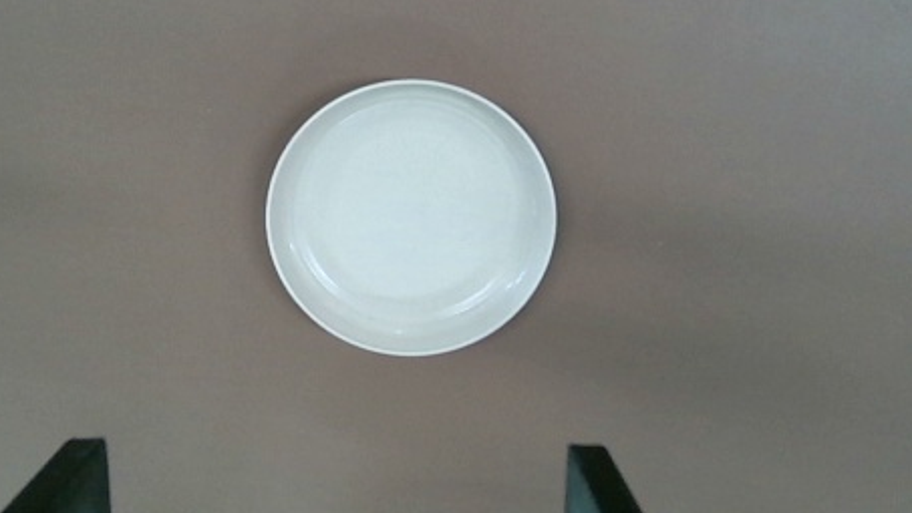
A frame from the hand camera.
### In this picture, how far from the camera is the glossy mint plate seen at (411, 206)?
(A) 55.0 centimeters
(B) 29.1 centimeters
A

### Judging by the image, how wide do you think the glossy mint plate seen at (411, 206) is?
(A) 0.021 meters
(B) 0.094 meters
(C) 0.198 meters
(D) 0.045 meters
C

